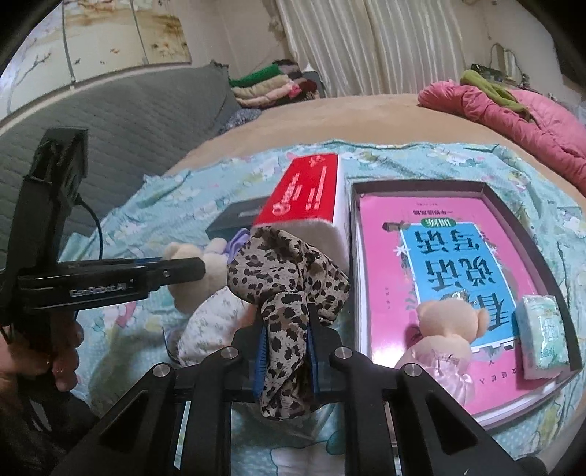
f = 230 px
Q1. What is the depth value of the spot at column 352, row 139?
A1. 545 mm.

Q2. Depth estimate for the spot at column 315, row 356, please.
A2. 78 mm.

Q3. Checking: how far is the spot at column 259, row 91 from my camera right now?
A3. 1519 mm.

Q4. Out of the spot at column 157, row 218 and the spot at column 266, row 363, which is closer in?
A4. The spot at column 266, row 363.

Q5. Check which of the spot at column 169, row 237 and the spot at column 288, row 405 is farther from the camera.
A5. The spot at column 169, row 237.

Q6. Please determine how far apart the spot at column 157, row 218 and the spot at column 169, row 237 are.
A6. 139 mm.

